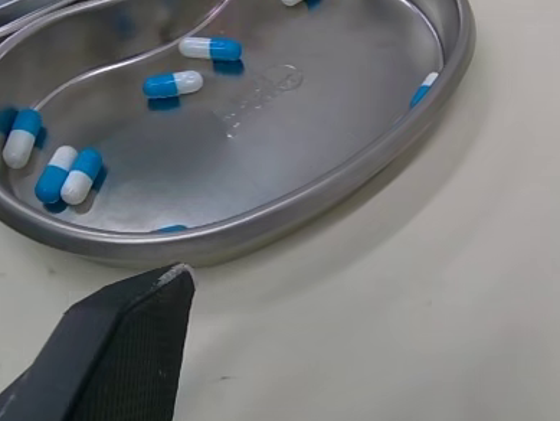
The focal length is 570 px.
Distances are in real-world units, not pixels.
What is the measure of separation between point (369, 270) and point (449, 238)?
1.06 inches

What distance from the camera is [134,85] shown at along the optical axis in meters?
0.21

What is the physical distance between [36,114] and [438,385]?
153mm

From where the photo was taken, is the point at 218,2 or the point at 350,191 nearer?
the point at 350,191

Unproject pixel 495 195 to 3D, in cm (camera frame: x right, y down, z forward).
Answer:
(6.8, -0.5, 17.3)

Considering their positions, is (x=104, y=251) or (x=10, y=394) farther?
(x=104, y=251)

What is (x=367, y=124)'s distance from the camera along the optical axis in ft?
0.65

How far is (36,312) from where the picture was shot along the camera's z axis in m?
0.16

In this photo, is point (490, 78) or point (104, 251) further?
point (490, 78)

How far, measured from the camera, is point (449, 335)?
14.6 cm

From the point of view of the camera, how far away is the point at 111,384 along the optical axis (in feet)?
0.23

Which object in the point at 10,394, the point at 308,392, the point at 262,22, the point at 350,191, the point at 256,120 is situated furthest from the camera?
the point at 262,22

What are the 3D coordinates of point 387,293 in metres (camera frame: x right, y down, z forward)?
(0.030, 0.023, 0.155)

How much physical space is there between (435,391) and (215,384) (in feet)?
0.18

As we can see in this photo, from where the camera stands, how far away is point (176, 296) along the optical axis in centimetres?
9.5

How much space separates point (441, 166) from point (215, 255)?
0.08 m

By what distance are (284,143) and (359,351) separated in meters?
0.08

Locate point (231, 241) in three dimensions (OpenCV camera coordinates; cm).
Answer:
(-1.3, 0.9, 15.5)

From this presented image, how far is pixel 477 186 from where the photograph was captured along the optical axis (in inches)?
6.89

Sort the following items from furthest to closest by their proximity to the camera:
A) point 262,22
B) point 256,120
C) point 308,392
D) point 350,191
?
point 262,22 > point 256,120 > point 350,191 > point 308,392

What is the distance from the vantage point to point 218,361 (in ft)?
0.48

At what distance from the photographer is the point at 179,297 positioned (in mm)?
96

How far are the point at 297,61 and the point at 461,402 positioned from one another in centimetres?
14.1
